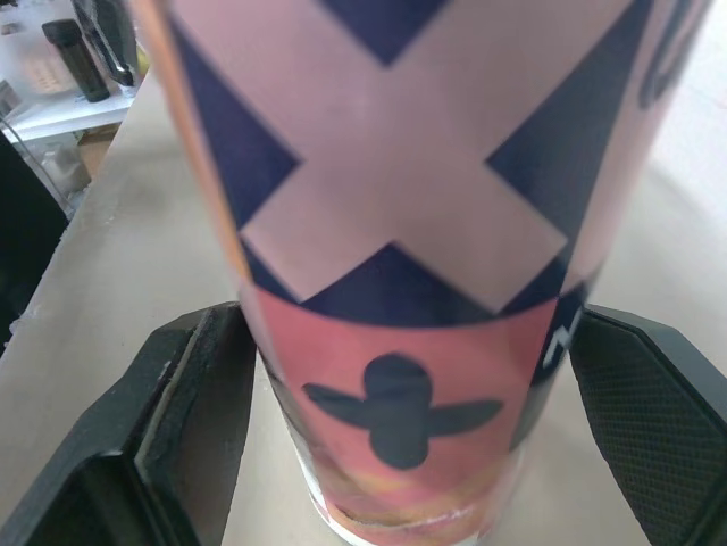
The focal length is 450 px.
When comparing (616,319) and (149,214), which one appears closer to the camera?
(616,319)

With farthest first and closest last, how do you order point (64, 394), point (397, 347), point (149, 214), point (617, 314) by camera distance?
1. point (149, 214)
2. point (64, 394)
3. point (617, 314)
4. point (397, 347)

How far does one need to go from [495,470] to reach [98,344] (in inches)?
5.88

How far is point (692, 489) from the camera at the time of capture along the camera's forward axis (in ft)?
0.195

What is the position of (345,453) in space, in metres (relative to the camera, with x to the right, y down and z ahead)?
(-0.003, 0.028, 0.071)

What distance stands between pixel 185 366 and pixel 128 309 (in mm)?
129

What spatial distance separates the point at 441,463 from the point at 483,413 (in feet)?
0.038

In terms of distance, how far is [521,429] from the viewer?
0.074 metres

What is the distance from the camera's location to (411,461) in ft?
0.225

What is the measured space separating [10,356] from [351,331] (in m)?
0.169

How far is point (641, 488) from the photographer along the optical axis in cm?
6.9

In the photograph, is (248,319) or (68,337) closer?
(248,319)

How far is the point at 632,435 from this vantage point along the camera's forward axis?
7.1 centimetres

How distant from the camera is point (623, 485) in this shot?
7.3cm

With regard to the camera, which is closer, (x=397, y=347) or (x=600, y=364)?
(x=397, y=347)

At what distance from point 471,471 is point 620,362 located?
0.031 metres

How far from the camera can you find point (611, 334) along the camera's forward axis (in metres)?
0.076

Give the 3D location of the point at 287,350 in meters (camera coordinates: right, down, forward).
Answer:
(-0.011, 0.011, 0.063)

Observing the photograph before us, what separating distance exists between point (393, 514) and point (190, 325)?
49 millimetres

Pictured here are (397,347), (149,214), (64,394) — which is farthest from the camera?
(149,214)

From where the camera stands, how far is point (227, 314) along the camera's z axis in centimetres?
7.6

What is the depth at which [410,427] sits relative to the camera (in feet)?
0.210

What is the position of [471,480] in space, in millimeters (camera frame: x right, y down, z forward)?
(18, 35, 75)
